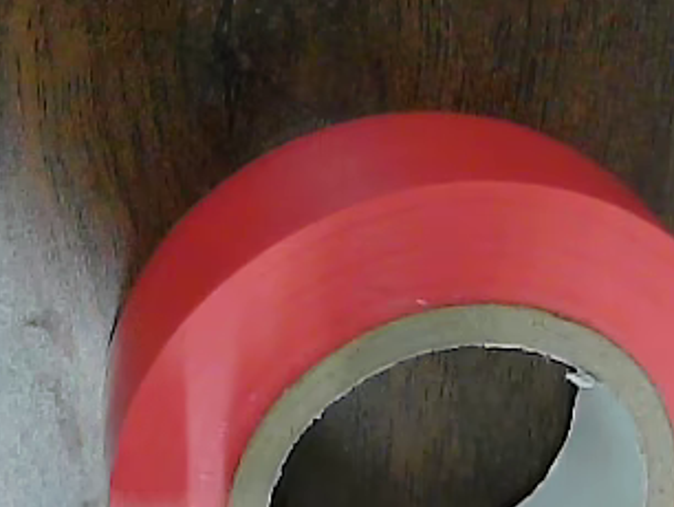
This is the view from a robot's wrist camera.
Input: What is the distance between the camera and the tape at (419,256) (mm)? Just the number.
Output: 89
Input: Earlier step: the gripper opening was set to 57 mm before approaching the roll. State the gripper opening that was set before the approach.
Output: The gripper opening was set to 57 mm.
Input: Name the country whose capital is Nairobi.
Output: Kenya
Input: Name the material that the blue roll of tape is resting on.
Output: The tape is red, resting on wood
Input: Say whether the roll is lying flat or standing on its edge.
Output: Lying flat
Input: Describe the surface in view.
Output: It is a dark brown wooden surface with visible grain and a pale glare on the left.
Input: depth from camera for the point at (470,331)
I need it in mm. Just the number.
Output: 92
